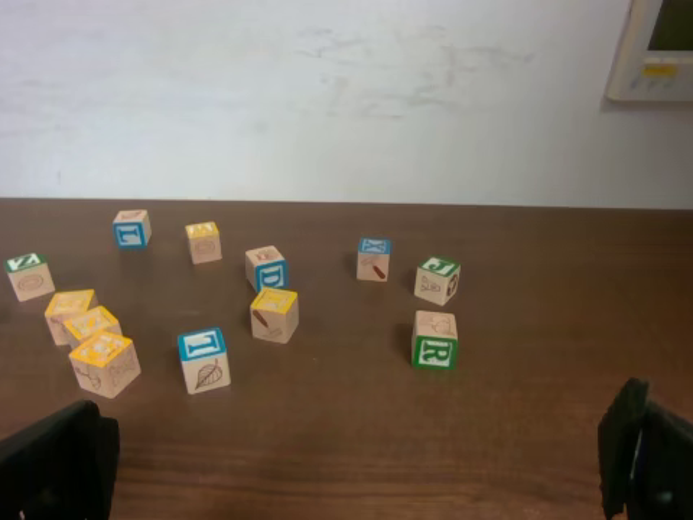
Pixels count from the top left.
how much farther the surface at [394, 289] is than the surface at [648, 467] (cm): 37.0
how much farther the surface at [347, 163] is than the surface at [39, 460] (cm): 53.7
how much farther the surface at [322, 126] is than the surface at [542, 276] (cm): 9.8
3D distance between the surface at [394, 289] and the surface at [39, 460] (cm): 39.2
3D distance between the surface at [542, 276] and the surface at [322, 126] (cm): 30.9
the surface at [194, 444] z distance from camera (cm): 28.9
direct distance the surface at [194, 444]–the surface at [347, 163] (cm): 40.8
